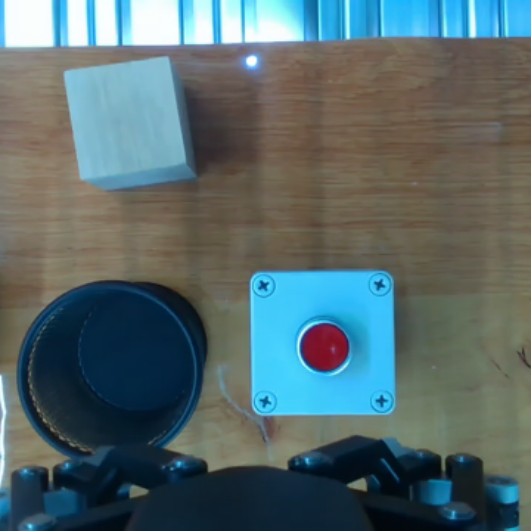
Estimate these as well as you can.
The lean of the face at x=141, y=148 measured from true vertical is 89 deg.
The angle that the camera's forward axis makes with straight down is 2 deg.
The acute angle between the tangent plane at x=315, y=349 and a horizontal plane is 1 deg.
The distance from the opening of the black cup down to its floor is 3.7 inches.
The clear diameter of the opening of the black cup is 3.2 inches.
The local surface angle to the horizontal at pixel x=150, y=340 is 2 deg.
